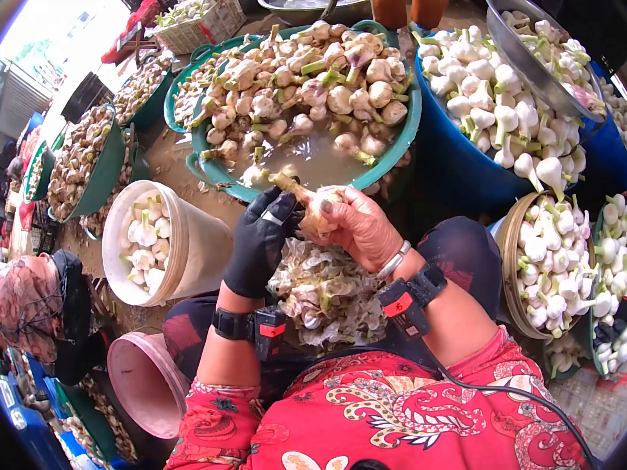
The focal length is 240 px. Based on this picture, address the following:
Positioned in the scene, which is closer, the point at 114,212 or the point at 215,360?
the point at 215,360

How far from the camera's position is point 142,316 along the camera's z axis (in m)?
0.85

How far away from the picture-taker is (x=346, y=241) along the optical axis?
32.6 centimetres

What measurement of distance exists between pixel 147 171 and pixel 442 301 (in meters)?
1.23

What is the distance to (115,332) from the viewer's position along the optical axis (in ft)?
2.85

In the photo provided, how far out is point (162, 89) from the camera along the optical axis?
89.1cm

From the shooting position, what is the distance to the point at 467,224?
294mm

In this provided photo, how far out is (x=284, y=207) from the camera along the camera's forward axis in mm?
280

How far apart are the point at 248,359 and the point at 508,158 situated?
1.897 ft

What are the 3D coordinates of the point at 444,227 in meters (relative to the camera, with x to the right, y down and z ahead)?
(0.192, -0.010, 0.316)

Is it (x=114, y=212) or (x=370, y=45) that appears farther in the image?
(x=114, y=212)

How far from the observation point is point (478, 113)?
34.3 centimetres

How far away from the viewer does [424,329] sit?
220 millimetres

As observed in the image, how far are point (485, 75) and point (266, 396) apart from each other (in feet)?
2.46

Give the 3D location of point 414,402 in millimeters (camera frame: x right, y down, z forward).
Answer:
(95, 163, 175)

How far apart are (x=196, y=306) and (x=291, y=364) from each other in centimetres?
20.1

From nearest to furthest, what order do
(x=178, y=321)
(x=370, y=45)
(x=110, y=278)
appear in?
(x=178, y=321) → (x=370, y=45) → (x=110, y=278)

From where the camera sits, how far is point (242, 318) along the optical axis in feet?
0.91

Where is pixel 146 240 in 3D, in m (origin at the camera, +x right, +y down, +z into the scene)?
(-0.423, 0.017, 0.501)

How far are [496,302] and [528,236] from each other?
16.4 cm

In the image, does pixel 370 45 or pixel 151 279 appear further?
pixel 151 279

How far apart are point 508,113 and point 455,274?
348 mm

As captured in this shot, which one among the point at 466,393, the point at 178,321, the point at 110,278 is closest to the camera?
the point at 466,393
